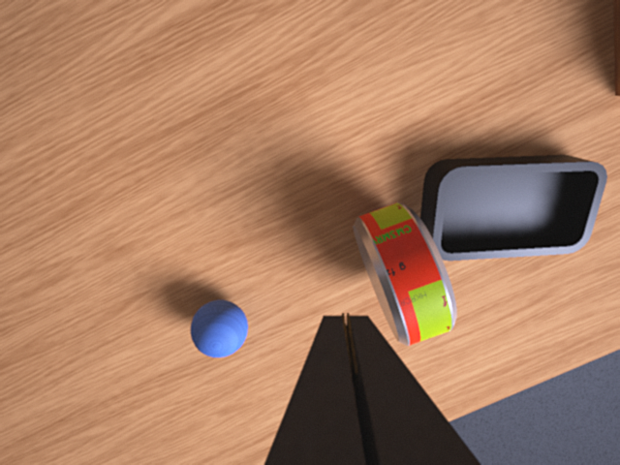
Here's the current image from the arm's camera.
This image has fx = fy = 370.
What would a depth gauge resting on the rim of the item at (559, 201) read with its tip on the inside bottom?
2.0 centimeters
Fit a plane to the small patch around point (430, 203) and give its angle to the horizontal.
90°
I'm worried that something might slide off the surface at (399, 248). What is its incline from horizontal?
50°
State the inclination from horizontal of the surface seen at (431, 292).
14°
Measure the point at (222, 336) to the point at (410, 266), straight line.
13.2 centimeters
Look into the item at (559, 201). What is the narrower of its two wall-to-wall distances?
5.4 centimeters
